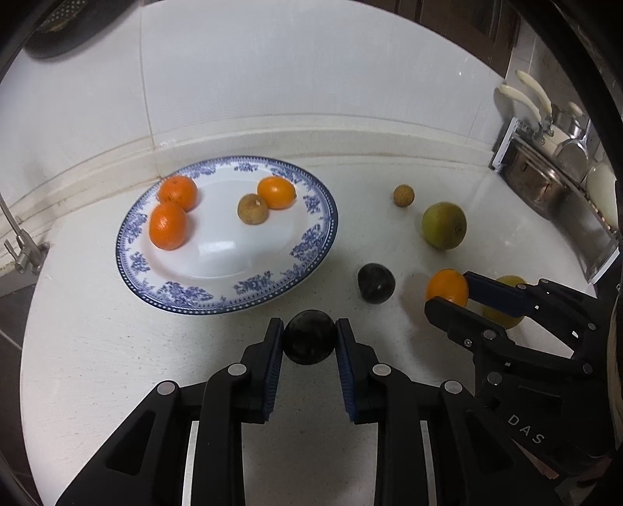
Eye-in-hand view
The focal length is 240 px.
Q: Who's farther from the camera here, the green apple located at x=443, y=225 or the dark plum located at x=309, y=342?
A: green apple
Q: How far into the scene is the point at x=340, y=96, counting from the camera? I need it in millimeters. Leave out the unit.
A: 268
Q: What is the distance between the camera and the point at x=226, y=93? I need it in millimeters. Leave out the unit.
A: 221
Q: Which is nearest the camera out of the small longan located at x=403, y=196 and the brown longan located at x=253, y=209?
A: brown longan
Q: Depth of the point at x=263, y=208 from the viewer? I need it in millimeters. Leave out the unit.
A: 201
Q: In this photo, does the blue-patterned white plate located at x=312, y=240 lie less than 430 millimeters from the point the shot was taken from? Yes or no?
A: Yes
